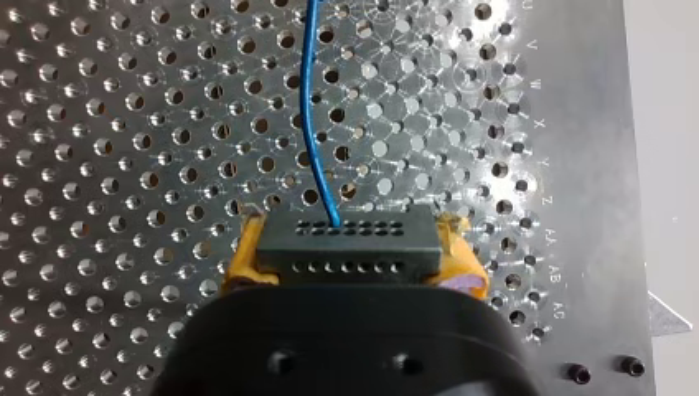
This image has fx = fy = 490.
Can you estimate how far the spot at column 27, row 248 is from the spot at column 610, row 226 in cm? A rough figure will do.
32cm
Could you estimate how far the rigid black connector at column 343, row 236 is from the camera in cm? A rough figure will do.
12cm
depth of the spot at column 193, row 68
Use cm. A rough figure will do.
26cm
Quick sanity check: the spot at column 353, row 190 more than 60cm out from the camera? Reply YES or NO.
NO
